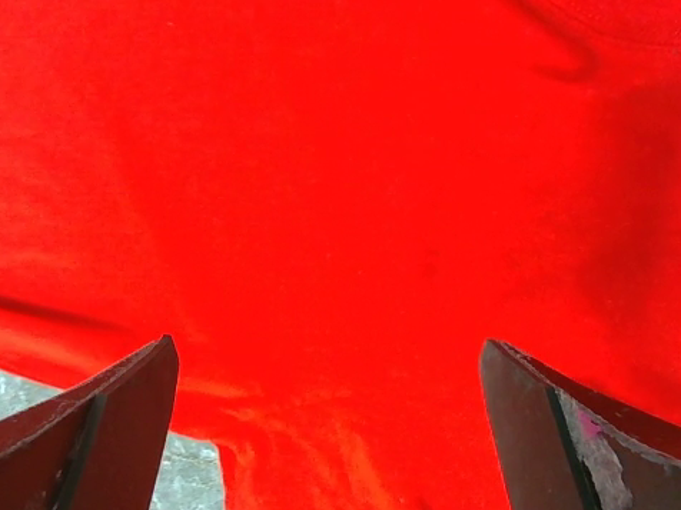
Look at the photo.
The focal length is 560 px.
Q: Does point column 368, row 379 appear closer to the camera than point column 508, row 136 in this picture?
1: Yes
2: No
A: 2: No
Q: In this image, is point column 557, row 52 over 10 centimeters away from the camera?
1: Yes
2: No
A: 1: Yes
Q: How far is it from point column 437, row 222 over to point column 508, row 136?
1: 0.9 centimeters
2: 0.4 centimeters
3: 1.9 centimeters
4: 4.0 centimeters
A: 4: 4.0 centimeters
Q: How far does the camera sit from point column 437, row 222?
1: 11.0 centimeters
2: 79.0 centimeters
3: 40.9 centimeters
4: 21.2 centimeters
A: 4: 21.2 centimeters
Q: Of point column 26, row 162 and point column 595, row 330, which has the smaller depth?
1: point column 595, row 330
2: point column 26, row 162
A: 1: point column 595, row 330
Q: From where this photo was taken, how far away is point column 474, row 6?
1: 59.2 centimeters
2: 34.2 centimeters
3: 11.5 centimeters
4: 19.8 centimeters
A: 4: 19.8 centimeters
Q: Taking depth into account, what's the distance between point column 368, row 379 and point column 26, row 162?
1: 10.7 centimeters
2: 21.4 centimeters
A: 2: 21.4 centimeters
